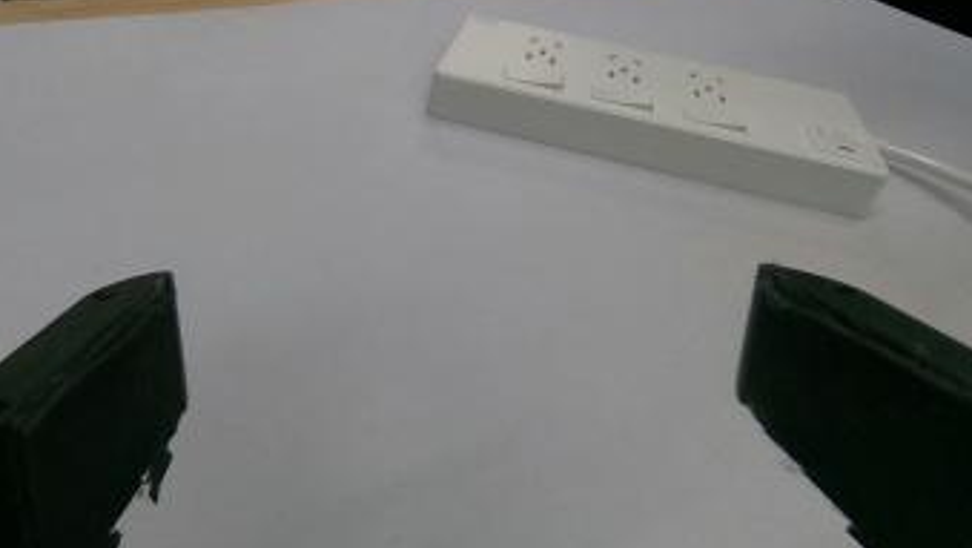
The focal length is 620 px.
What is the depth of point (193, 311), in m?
0.211
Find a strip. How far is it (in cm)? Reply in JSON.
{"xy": [652, 110], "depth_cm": 29.9}
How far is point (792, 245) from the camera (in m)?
0.269
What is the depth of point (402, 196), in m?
0.270
